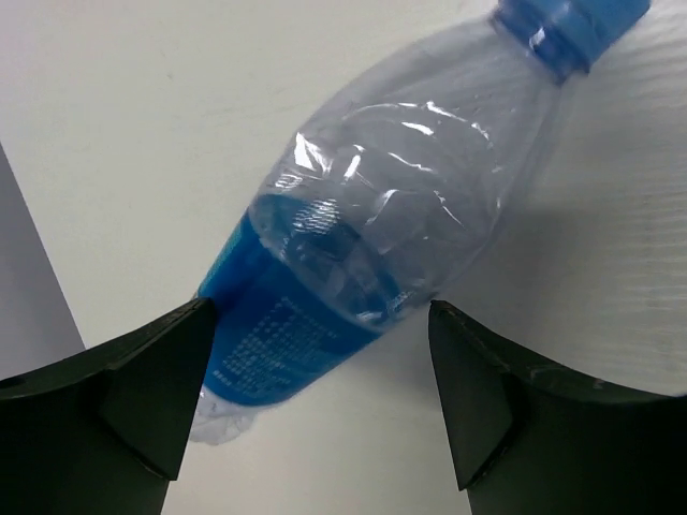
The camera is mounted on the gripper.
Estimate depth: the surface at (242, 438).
0.283 meters
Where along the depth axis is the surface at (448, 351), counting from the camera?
0.125 meters
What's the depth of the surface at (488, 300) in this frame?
0.165 meters
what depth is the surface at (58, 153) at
0.265 meters
